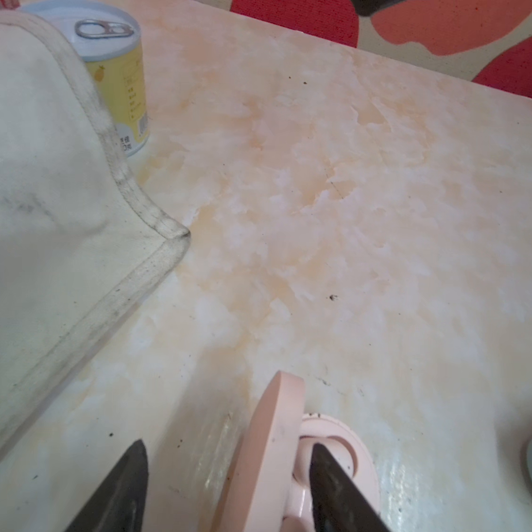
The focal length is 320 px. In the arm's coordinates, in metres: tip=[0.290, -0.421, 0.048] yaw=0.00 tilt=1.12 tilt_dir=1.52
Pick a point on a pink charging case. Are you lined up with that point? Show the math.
Pink charging case: at (270, 471)
Spot straight below the gripper: (220, 474)
Gap right in the picture ≈ 0.010 m
Gap up in the picture ≈ -0.006 m
Picture right, in the arm's axes = (cos(yaw), sin(yaw)) = (cos(0.00), sin(0.00)) = (1.000, 0.000)
Picture up, in the arm's axes = (-sin(yaw), cos(yaw)) = (0.000, 1.000)
Move = gap right × picture right + gap up × picture up = 0.010 × (1.000, 0.000) + (-0.006) × (0.000, 1.000) = (0.010, -0.006) m
Target = tip + move = (0.290, -0.421) + (0.010, -0.006) = (0.300, -0.427) m
Length of the move = √(0.010² + (-0.006)²) = 0.012 m
Lined up (within 0.02 m)? 0.012 < 0.02, so yes
